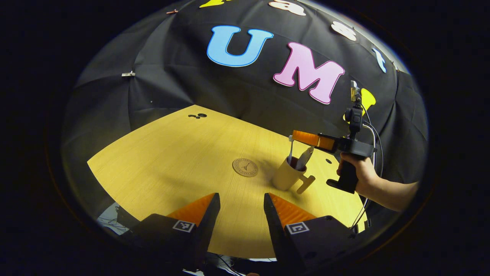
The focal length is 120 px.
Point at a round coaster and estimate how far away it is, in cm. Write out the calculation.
Position in the image: (245, 168)
Edge pixels: (232, 167), (258, 167)
Span in pixels = 258 - 232 = 26 px
Physical span ≈ 9.3 cm
Depth = focal length · physical span / span in pixels = 120 · 9.3 / 26 = 42.9 cm
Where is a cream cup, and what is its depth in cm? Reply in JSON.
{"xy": [285, 176], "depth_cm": 34.6}
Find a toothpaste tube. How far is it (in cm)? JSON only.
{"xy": [305, 158], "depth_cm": 33.5}
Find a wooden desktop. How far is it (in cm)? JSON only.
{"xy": [164, 153], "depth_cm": 33.7}
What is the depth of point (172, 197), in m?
0.229
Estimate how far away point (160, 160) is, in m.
0.306
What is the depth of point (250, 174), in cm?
39.5
